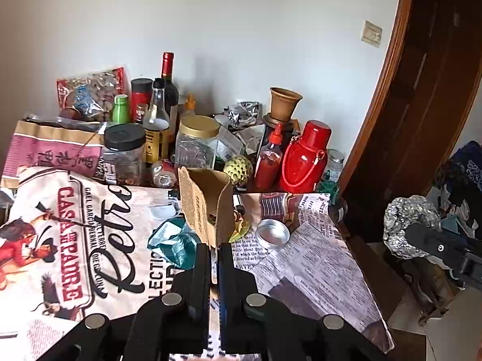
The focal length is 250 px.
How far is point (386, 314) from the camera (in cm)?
63.8
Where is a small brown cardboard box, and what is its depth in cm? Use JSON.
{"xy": [205, 207], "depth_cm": 12.6}
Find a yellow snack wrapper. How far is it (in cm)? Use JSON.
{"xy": [242, 227], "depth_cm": 51.4}
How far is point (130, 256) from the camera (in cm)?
42.2
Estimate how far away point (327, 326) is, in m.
0.060
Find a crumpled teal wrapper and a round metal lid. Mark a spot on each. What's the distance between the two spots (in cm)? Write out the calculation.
Crumpled teal wrapper: at (174, 241), depth ≈ 42.5 cm
Round metal lid: at (272, 233), depth ≈ 50.7 cm
Offset across the image ≈ 19.2 cm
Depth offset = 50.7 - 42.5 = 8.2 cm
Total distance = sqrt(offset across the image^2 + depth offset^2) = sqrt(19.2^2 + 8.2^2) = 20.9 cm
